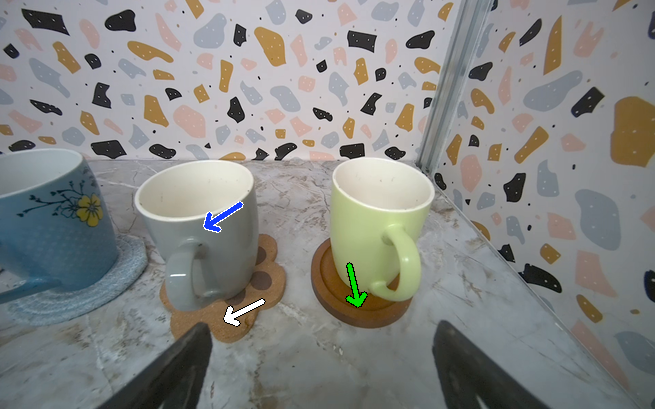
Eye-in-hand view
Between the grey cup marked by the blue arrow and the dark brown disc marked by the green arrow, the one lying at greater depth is the dark brown disc.
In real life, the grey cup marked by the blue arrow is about 117 millimeters long.
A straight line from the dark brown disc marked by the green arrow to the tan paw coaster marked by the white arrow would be 119 millimeters long.
